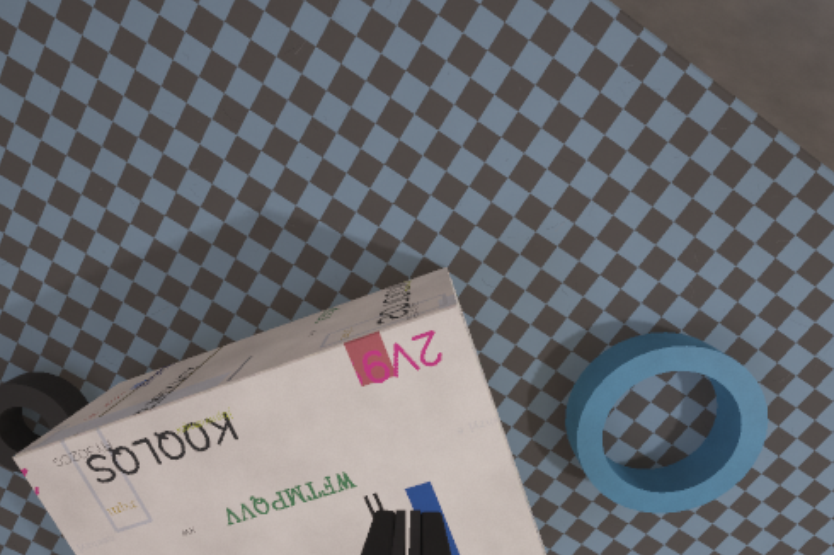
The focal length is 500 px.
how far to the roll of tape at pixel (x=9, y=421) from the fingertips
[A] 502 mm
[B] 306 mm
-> B
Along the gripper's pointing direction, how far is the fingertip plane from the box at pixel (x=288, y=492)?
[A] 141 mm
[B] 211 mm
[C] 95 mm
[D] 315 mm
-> C
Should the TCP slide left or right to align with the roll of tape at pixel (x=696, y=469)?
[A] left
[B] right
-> B
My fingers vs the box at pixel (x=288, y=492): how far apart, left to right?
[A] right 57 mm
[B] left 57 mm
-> B
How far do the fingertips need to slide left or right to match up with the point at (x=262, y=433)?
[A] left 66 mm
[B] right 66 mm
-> A
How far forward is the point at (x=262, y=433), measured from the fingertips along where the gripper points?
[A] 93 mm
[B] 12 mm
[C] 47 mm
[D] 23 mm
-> A
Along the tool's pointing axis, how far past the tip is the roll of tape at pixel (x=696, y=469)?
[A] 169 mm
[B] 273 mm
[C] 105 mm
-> A
